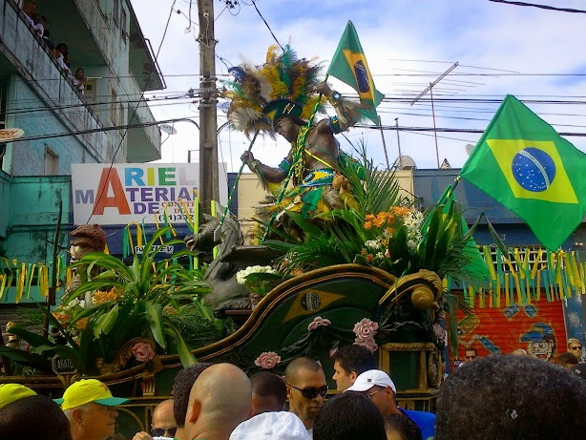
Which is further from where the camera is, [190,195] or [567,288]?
[190,195]

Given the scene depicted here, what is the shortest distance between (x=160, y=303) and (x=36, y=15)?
14.0 meters

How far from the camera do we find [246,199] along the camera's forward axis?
1657 cm

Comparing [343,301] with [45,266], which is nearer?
[343,301]

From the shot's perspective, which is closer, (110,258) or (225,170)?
(110,258)

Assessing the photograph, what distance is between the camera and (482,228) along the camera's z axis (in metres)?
15.8

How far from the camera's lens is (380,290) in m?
5.99

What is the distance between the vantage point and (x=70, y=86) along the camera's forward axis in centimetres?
1910

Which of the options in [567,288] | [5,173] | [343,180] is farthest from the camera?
[5,173]

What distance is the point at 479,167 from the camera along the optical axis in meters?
6.85

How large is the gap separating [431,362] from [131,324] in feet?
8.66

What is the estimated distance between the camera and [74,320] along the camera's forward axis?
615 centimetres

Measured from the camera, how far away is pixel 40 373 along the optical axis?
6340 mm

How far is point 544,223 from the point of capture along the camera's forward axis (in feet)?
22.0

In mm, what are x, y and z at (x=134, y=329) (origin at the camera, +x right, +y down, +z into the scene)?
(-1411, 975, 6150)

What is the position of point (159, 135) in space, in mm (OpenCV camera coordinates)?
(-5224, -3333, 27239)

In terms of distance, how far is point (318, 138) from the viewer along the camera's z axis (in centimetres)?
776

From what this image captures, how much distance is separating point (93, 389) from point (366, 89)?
17.5ft

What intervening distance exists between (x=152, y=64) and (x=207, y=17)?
1565cm

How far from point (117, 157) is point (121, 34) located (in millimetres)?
4135

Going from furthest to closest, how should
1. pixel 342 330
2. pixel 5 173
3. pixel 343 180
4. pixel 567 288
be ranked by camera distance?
pixel 5 173 > pixel 567 288 > pixel 343 180 > pixel 342 330

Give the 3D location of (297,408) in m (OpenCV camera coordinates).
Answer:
(0.03, 1.12, 4.08)

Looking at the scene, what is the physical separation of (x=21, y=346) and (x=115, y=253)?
270 inches
